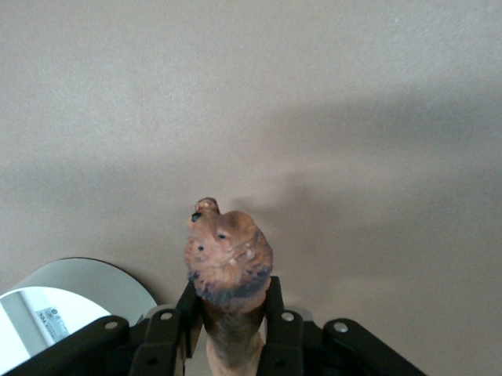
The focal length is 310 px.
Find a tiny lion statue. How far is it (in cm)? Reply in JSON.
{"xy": [227, 251], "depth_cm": 10.5}
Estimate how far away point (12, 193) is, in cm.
20.8
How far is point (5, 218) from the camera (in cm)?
21.4
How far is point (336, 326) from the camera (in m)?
0.11
